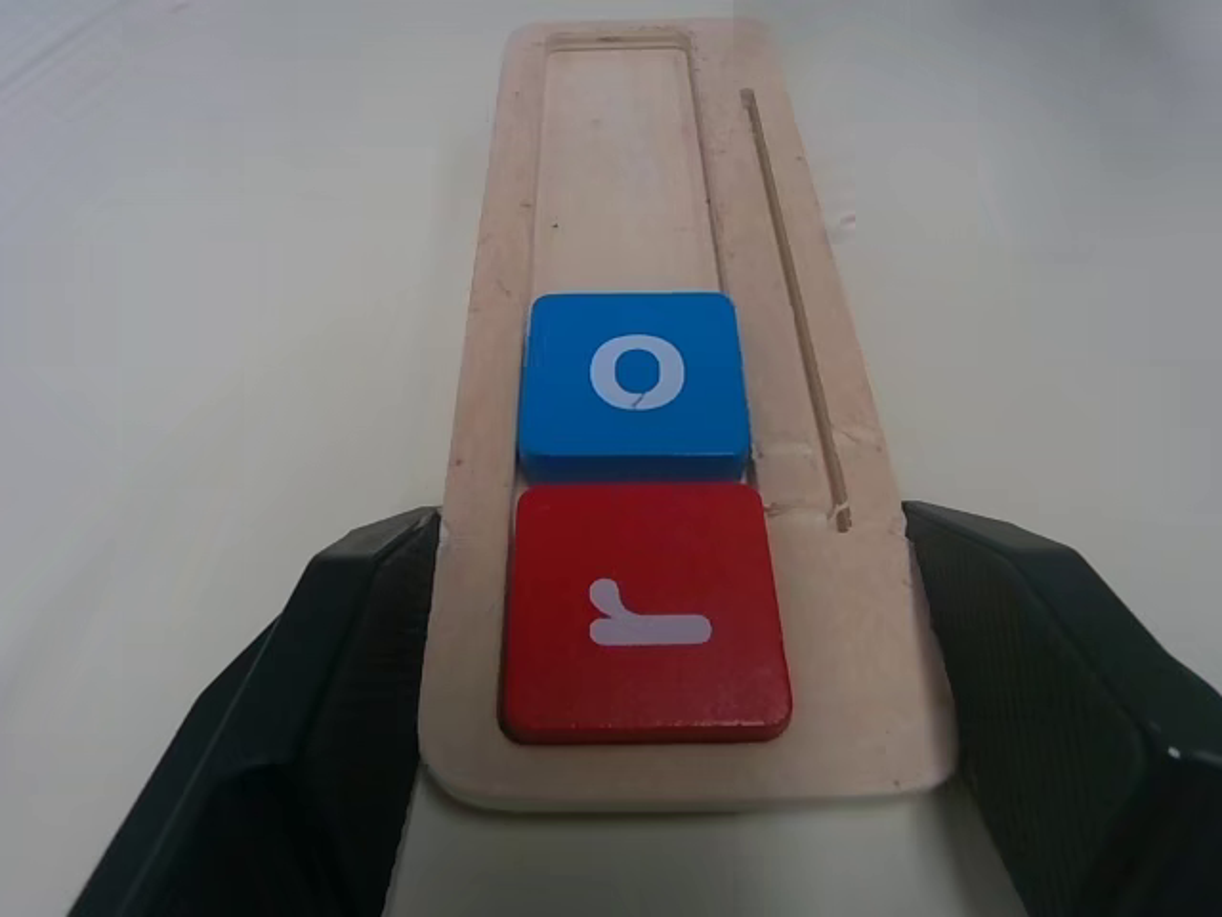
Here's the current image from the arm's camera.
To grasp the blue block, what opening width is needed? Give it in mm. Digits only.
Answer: 30
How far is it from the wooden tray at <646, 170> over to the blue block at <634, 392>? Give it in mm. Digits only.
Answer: 60
